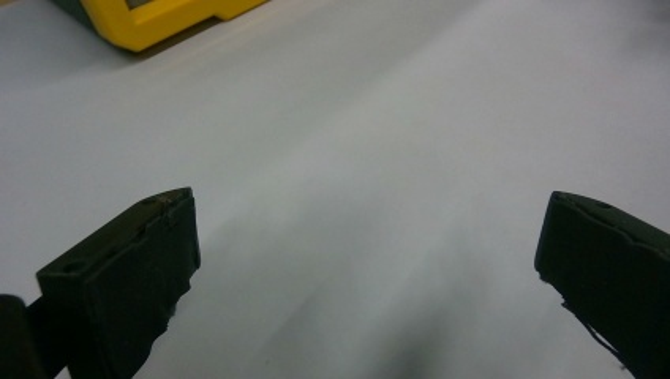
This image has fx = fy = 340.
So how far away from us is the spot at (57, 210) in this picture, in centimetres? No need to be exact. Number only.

15

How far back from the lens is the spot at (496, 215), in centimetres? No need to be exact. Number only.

16

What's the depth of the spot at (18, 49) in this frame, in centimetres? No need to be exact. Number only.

22

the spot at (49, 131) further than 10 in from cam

No

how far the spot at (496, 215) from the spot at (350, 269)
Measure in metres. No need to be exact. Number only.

0.07

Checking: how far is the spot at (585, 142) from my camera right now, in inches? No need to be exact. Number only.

7

